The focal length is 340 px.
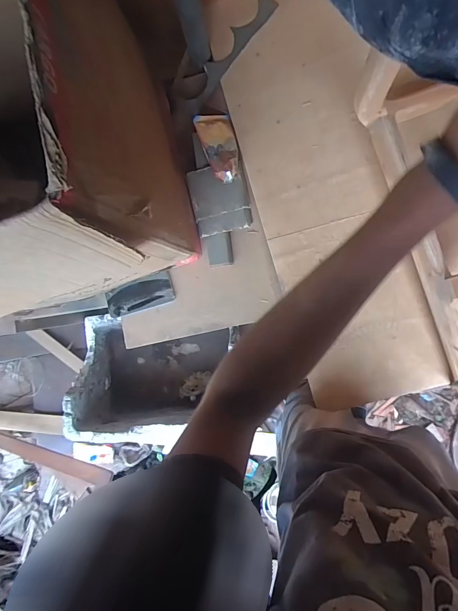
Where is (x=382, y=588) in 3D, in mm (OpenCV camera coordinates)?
(114, 209, 250)

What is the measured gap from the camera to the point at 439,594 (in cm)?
25.2

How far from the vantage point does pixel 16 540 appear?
149.1 cm

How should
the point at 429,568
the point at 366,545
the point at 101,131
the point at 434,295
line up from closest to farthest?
the point at 429,568 < the point at 366,545 < the point at 101,131 < the point at 434,295

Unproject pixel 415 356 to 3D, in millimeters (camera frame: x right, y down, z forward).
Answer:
(398, 110, 722)

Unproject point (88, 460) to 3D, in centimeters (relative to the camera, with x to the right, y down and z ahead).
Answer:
(-60.3, 66.5, 145.2)

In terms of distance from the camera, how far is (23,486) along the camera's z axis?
1550mm

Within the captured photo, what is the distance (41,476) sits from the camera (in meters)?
1.510

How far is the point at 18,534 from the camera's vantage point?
1.488m

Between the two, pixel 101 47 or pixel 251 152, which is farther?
pixel 251 152

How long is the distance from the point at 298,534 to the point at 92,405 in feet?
3.432

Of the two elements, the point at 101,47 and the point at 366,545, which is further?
the point at 101,47

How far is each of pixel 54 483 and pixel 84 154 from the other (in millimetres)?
1545

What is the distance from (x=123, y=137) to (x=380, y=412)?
4.327ft

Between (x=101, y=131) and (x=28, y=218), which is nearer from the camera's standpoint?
(x=28, y=218)

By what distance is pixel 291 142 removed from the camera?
766 mm

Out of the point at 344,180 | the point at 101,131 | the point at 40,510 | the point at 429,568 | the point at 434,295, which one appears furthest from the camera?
the point at 40,510

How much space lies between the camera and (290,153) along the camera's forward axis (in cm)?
76.5

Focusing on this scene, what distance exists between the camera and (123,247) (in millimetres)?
447

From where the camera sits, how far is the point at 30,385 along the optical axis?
63.41 inches

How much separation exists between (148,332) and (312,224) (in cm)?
45.9

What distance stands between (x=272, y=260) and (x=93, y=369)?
0.811m

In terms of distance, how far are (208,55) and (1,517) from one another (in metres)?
2.053
